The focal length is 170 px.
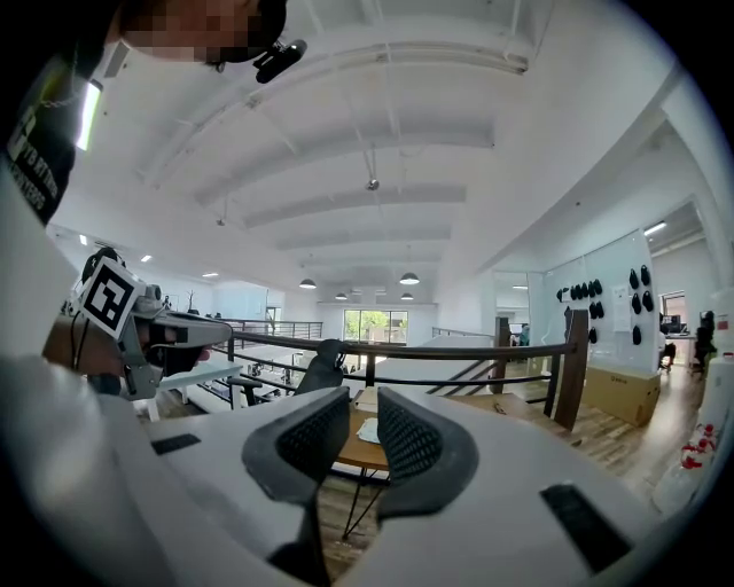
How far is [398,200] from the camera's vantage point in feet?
10.58

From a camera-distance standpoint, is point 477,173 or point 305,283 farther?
point 305,283

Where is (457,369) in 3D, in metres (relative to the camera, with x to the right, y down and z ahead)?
(1.321, 1.024, 2.293)

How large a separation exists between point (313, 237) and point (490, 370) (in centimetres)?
521.4

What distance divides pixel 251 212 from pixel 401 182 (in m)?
3.61

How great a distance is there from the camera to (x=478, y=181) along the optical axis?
89.79 inches

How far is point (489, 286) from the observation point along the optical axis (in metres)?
3.15

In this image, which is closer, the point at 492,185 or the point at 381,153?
the point at 492,185

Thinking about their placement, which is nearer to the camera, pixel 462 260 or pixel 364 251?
pixel 462 260

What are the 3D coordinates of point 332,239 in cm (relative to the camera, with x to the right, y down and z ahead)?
(-101.0, -175.6, 474.9)

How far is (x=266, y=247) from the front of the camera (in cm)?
507.0

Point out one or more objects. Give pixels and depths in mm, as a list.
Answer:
- pack [367, 432]: 551 mm

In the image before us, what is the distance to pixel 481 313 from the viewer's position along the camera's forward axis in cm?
313.6

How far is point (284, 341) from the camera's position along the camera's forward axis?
1250 mm

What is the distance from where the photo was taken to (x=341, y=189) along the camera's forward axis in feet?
10.24

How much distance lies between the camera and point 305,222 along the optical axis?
411.9cm

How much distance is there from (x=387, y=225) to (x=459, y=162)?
7.557ft

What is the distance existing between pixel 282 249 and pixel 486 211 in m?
5.34
